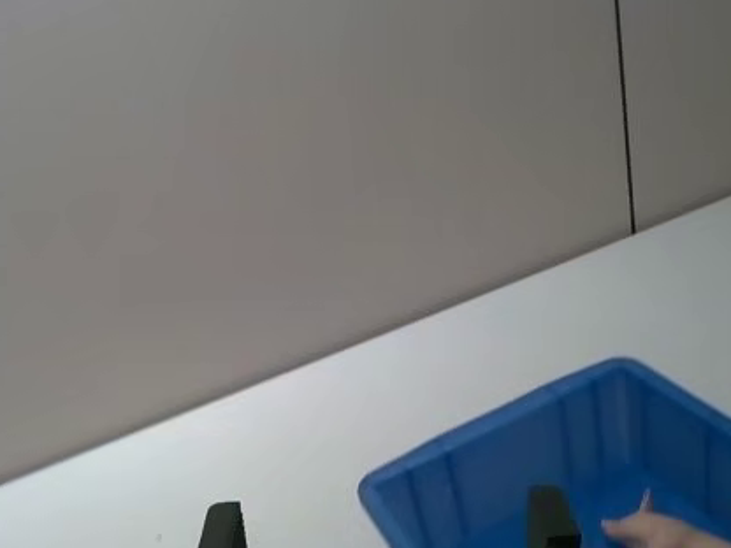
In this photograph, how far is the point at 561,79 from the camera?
610 mm

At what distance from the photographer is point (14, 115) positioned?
0.468 m

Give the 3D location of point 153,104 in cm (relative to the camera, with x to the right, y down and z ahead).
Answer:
(-15.3, -12.3, 49.8)

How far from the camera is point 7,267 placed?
0.496 m

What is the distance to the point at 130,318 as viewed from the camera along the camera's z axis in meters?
0.542

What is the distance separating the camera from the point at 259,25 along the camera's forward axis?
507 millimetres

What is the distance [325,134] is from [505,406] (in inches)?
10.72

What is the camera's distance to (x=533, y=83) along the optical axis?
0.601 meters

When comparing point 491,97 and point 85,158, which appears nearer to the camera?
point 85,158

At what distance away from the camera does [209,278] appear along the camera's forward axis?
555 mm

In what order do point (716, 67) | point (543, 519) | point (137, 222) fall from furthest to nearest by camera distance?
point (716, 67), point (137, 222), point (543, 519)

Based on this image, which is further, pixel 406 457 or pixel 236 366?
pixel 236 366

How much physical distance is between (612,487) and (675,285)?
10.03 inches

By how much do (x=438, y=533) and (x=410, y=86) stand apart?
34.8 cm

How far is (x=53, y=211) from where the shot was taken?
0.496m

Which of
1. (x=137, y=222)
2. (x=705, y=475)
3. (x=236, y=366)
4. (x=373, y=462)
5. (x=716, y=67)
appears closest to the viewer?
(x=705, y=475)

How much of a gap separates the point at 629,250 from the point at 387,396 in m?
0.288

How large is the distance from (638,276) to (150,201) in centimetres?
42.0

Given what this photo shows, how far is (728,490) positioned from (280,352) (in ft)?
1.188

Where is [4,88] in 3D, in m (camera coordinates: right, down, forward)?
(-0.244, -0.125, 0.461)

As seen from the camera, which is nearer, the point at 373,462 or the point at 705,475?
the point at 705,475

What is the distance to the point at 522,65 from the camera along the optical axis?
1.944ft

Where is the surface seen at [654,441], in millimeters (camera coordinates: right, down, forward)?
(162, 94, 389)
